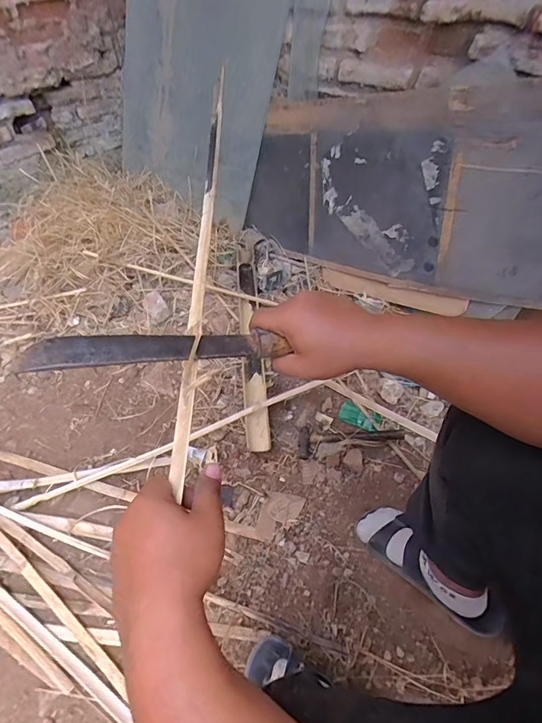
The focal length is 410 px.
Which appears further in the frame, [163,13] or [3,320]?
[163,13]

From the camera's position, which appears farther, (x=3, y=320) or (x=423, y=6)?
(x=3, y=320)

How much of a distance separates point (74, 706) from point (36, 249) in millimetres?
1203

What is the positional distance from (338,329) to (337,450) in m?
0.567

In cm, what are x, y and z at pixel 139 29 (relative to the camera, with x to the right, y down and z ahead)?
(-49.1, -123.5, 151.4)

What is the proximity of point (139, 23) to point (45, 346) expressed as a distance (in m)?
1.715

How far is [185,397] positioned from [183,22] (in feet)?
5.113

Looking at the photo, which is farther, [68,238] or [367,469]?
[68,238]

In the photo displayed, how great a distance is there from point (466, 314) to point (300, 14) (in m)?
0.918

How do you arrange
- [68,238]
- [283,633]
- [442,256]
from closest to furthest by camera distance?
1. [283,633]
2. [442,256]
3. [68,238]

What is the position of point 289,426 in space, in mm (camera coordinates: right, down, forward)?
(44, 155, 967)

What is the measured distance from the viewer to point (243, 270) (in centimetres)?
129.6

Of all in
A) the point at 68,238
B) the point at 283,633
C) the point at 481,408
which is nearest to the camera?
the point at 481,408

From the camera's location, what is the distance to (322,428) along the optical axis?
967mm

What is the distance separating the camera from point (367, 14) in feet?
3.425

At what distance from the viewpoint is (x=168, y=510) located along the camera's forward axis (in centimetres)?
30.4

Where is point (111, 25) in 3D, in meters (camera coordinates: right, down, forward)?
(-0.610, -1.287, 1.556)

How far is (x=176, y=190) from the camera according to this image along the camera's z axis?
1604 millimetres

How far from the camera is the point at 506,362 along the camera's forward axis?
362 mm

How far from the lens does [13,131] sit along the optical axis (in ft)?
5.109

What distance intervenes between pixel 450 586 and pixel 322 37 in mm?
1328

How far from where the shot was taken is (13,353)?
1.146m

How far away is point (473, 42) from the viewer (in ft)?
3.063
